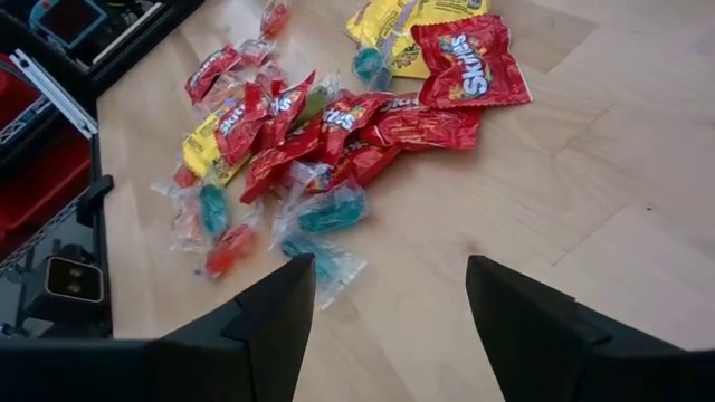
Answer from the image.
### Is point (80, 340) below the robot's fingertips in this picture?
yes

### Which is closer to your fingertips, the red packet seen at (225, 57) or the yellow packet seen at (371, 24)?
yellow packet

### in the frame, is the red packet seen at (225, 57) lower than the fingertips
no

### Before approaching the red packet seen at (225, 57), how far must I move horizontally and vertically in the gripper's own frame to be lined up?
left 6.7 inches / up 2.7 inches

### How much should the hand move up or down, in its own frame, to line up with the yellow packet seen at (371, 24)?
up 3.7 inches

